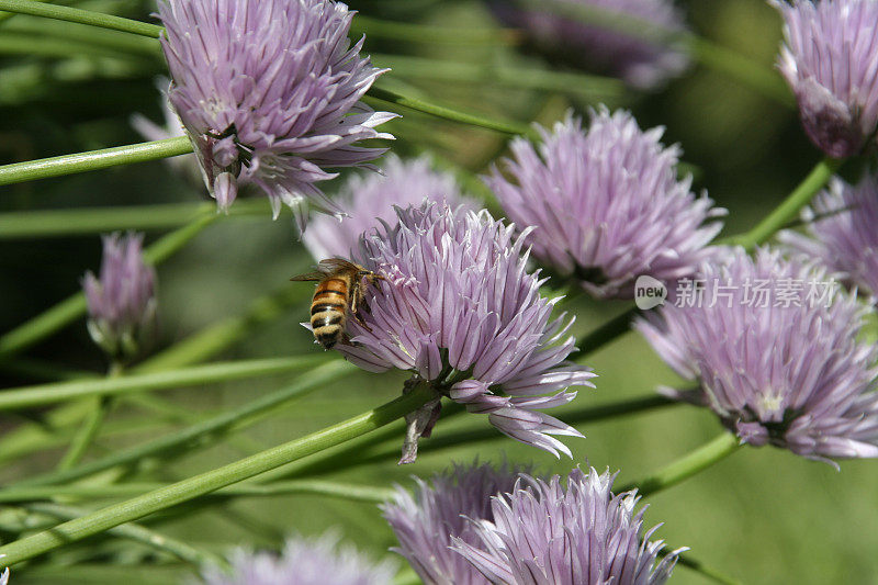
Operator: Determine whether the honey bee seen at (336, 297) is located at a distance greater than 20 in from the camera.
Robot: No
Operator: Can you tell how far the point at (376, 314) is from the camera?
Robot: 18 cm
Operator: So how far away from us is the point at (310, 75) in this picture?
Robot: 18 cm
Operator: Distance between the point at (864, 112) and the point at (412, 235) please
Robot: 8 cm
